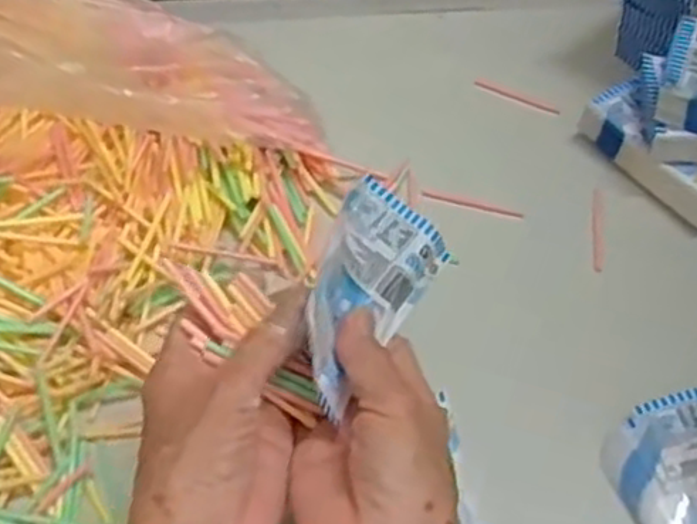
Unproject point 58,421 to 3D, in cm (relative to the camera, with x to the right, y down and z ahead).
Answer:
(-15.4, 8.4, 48.3)

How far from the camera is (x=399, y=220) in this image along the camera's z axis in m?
0.41

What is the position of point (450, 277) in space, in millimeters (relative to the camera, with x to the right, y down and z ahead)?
(63, 9, 547)

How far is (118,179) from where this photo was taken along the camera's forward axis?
55.5 cm

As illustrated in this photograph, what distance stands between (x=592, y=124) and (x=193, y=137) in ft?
0.82

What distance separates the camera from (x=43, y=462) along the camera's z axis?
1.533 feet

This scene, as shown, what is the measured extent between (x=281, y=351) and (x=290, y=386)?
0.112ft

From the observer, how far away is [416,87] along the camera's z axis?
24.23 inches

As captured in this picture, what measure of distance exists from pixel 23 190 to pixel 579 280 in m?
0.33

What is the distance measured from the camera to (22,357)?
49.1 centimetres

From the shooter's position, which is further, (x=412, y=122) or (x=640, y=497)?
(x=412, y=122)

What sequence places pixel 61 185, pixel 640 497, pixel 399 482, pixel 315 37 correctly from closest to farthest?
pixel 399 482 < pixel 640 497 < pixel 61 185 < pixel 315 37

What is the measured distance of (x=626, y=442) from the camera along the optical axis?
44.4 centimetres

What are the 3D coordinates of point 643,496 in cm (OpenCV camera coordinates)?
(14.2, 11.3, 42.8)

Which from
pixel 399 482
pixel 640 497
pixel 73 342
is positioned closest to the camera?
pixel 399 482

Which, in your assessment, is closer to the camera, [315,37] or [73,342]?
[73,342]

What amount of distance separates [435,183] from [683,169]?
150 mm

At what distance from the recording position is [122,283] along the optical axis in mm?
514

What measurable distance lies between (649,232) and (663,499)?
17.1 centimetres

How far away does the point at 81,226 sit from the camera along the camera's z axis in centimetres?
53.0

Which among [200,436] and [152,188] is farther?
[152,188]

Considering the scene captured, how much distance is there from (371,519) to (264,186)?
27.5 cm

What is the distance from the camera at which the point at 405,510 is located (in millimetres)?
326
